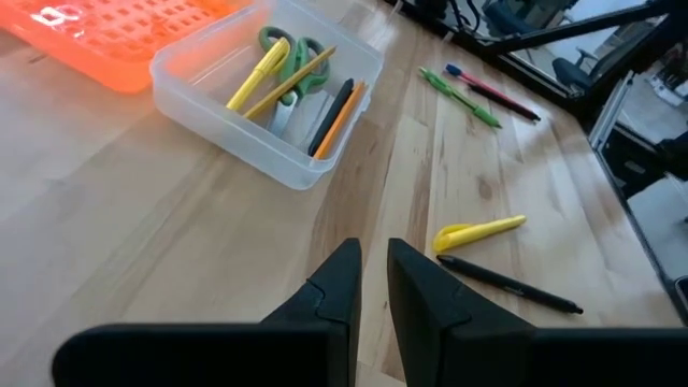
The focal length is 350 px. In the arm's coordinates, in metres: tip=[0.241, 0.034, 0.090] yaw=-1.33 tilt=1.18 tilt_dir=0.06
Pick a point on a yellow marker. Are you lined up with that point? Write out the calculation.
Yellow marker: at (457, 234)
Going straight down, the gripper lands at: (287, 365)
Error right in the picture ≈ 0.125 m
Error up in the picture ≈ 0.115 m
Picture right, in the arm's axes = (cos(yaw), sin(yaw)) = (cos(-1.33), sin(-1.33)) = (0.238, -0.971)
Picture up, in the arm's axes = (-sin(yaw), cos(yaw)) = (0.971, 0.238)
Move = error right × picture right + error up × picture up = 0.125 × (0.238, -0.971) + 0.115 × (0.971, 0.238) = (0.141, -0.094) m
Goal = tip + move = (0.241, 0.034) + (0.141, -0.094) = (0.382, -0.060) m
Distance to move = √(0.141² + (-0.094)²) = 0.169 m
Lined up (within 0.02 m)? 0.169 ≥ 0.02, so no
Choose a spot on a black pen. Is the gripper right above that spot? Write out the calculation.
Black pen: at (457, 264)
Going straight down, the gripper lands at: (287, 365)
Error right in the picture ≈ 0.123 m
Error up in the picture ≈ 0.089 m
Picture right, in the arm's axes = (cos(yaw), sin(yaw)) = (cos(-1.33), sin(-1.33)) = (0.238, -0.971)
Picture up, in the arm's axes = (-sin(yaw), cos(yaw)) = (0.971, 0.238)
Move = error right × picture right + error up × picture up = 0.123 × (0.238, -0.971) + 0.089 × (0.971, 0.238) = (0.116, -0.098) m
Goal = tip + move = (0.241, 0.034) + (0.116, -0.098) = (0.357, -0.064) m
Distance to move = √(0.116² + (-0.098)²) = 0.152 m
Lined up (within 0.02 m)? 0.152 ≥ 0.02, so no
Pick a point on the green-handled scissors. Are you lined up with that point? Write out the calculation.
Green-handled scissors: at (304, 46)
Going straight down, the gripper lands at: (287, 365)
Error right in the picture ≈ -0.028 m, after correcting for the viewing angle (in raw pixels, the point is right of the landing spot)
Error up in the picture ≈ 0.296 m
Picture right, in the arm's axes = (cos(yaw), sin(yaw)) = (cos(-1.33), sin(-1.33)) = (0.238, -0.971)
Picture up, in the arm's axes = (-sin(yaw), cos(yaw)) = (0.971, 0.238)
Move = error right × picture right + error up × picture up = -0.028 × (0.238, -0.971) + 0.296 × (0.971, 0.238) = (0.281, 0.098) m
Goal = tip + move = (0.241, 0.034) + (0.281, 0.098) = (0.522, 0.132) m
Distance to move = √(0.281² + 0.098²) = 0.298 m
Lined up (within 0.02 m)? 0.298 ≥ 0.02, so no
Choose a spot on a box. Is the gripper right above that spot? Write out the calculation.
Box: at (201, 68)
Going straight down, the gripper lands at: (287, 365)
Error right in the picture ≈ -0.102 m
Error up in the picture ≈ 0.200 m
Picture right, in the arm's axes = (cos(yaw), sin(yaw)) = (cos(-1.33), sin(-1.33)) = (0.238, -0.971)
Picture up, in the arm's axes = (-sin(yaw), cos(yaw)) = (0.971, 0.238)
Move = error right × picture right + error up × picture up = -0.102 × (0.238, -0.971) + 0.200 × (0.971, 0.238) = (0.170, 0.147) m
Goal = tip + move = (0.241, 0.034) + (0.170, 0.147) = (0.411, 0.181) m
Distance to move = √(0.170² + 0.147²) = 0.225 m
Lined up (within 0.02 m)? 0.225 ≥ 0.02, so no
